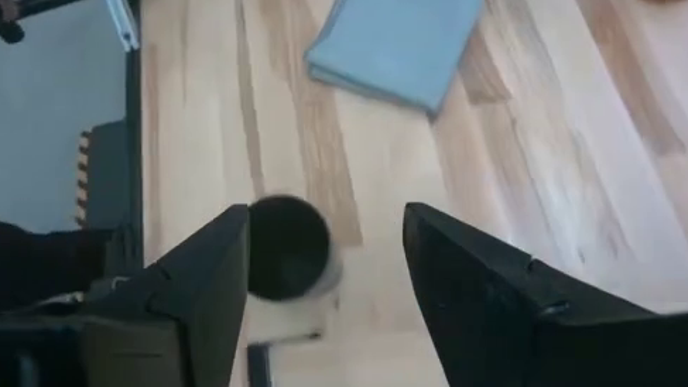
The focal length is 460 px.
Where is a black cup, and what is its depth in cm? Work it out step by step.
Position in the image: (291, 257)
Edges: (290, 300), (292, 197)
Size in the image = √((292 - 290)² + (300 - 197)²) = 103 px
True size ≈ 7.0 cm
Distance = focal length · true size / size in the image = 460 · 7.0 / 103 = 31.3 cm
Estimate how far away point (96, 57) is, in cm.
161.5
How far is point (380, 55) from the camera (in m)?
0.484
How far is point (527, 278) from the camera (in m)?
0.067
